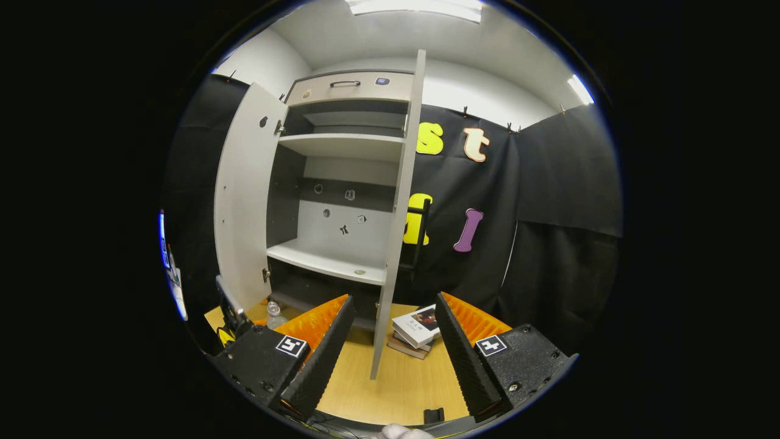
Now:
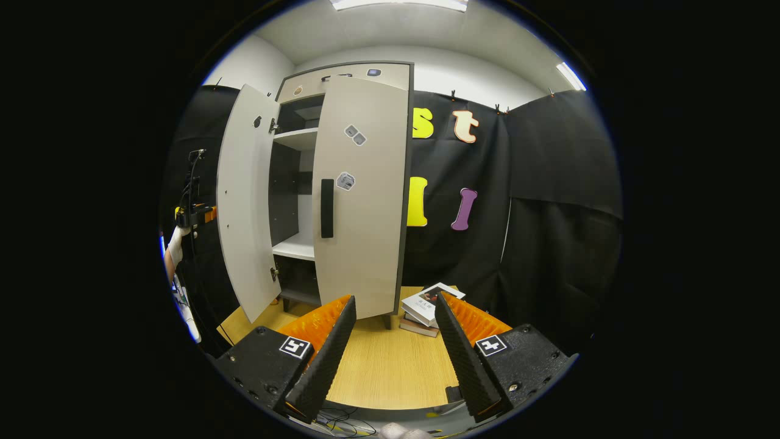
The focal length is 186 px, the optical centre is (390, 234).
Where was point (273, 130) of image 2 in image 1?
[278, 132]
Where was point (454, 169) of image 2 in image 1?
[462, 188]
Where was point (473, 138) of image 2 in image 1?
[482, 157]
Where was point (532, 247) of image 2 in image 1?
[534, 271]
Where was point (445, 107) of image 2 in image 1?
[457, 123]
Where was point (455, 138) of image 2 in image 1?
[464, 156]
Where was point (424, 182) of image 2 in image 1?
[429, 199]
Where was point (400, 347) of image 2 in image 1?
[385, 366]
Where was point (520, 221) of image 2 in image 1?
[525, 245]
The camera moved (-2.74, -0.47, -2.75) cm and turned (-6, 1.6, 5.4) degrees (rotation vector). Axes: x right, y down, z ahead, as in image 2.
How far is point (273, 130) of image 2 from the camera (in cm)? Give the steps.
Same point in image 1: (278, 132)
Lens distortion: too large to triangulate
Depth ≈ 43.2 cm
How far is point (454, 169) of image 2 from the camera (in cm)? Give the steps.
Same point in image 1: (462, 188)
Lens distortion: too large to triangulate
Depth ≈ 96.6 cm
